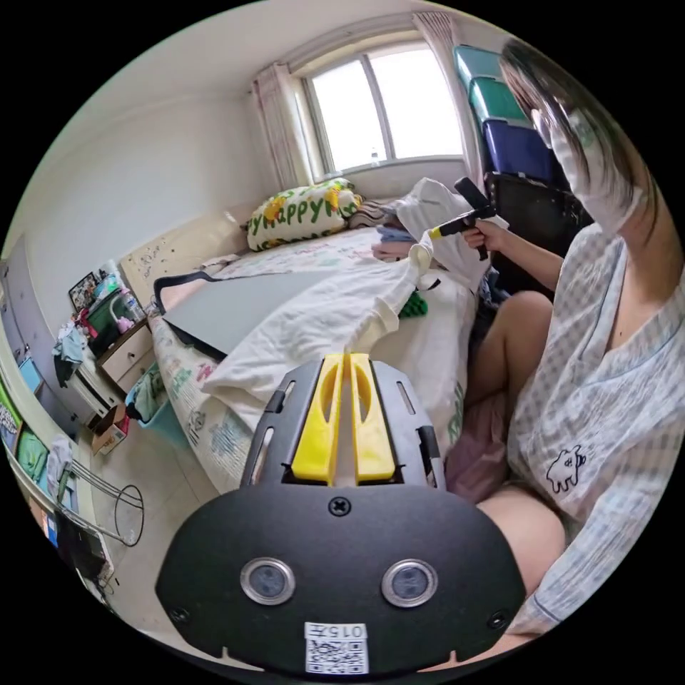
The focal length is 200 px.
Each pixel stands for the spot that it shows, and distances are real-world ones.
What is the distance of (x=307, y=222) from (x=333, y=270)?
1111 mm

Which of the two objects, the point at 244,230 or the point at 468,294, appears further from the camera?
the point at 244,230

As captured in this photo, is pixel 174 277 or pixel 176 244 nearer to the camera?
pixel 174 277

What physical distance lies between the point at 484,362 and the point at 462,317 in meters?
0.15

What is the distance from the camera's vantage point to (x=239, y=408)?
29.0 cm

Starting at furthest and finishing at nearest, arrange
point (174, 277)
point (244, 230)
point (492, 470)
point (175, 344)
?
point (244, 230) > point (174, 277) > point (175, 344) > point (492, 470)

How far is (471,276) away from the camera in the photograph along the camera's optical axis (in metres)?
0.55

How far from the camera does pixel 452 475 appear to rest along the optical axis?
39.7 centimetres

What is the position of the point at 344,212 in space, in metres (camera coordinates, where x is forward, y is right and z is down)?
(1.476, 0.003, -1.140)

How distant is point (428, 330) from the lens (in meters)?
0.35

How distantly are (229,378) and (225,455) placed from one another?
125 millimetres

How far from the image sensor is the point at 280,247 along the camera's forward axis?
63.64 inches

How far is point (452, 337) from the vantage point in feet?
1.09

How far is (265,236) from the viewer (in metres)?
1.68

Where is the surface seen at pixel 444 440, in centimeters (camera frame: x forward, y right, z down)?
(25.5, 14.6, 13.6)

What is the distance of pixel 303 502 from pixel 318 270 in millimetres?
799

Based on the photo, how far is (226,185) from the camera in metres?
1.70

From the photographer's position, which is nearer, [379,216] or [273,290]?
[273,290]

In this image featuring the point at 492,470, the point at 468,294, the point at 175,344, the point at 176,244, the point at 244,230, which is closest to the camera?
the point at 492,470

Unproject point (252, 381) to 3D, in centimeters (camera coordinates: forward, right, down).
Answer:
(29.7, -14.6, 5.4)

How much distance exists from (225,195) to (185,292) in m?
1.50

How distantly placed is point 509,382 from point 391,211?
0.70m

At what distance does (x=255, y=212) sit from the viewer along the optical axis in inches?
64.77
